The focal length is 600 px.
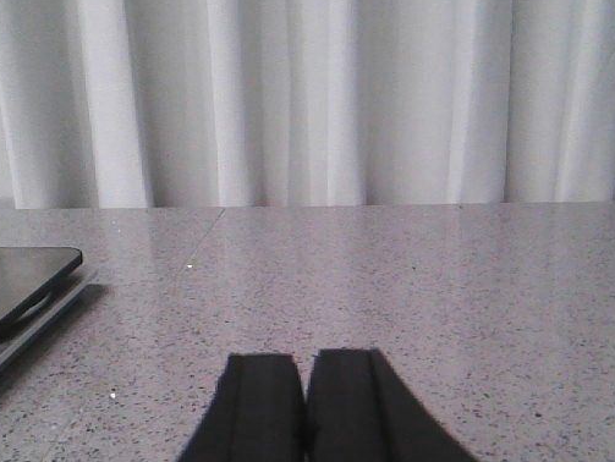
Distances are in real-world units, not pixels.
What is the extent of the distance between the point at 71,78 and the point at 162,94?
0.12 metres

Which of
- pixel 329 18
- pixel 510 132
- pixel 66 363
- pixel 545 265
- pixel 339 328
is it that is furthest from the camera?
pixel 510 132

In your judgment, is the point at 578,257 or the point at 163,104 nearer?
the point at 578,257

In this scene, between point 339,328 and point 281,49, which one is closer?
point 339,328

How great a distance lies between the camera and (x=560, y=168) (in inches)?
27.84

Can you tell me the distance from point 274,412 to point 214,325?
0.34 metres

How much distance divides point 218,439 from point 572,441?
0.26 metres

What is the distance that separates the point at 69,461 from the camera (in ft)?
0.92

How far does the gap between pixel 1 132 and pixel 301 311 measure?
1.651 ft

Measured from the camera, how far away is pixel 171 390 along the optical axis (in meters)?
0.34

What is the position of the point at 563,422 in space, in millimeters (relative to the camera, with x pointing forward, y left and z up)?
(305, -127, -95)

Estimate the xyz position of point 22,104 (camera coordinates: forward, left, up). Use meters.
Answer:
(0.702, 0.334, 0.148)

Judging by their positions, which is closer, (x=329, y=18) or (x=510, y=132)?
(x=329, y=18)

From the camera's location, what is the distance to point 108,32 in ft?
2.21

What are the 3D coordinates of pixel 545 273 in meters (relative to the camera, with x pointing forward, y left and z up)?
(0.497, -0.193, -0.034)

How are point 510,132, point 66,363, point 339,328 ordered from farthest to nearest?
point 510,132, point 339,328, point 66,363

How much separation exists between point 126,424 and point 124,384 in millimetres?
40

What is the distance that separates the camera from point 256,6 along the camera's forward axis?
2.210 ft

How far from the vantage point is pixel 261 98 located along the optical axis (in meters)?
0.70

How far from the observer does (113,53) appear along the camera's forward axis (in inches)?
26.76

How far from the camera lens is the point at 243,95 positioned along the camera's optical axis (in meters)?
0.69

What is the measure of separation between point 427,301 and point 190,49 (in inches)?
16.84

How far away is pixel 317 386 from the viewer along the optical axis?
0.10 m
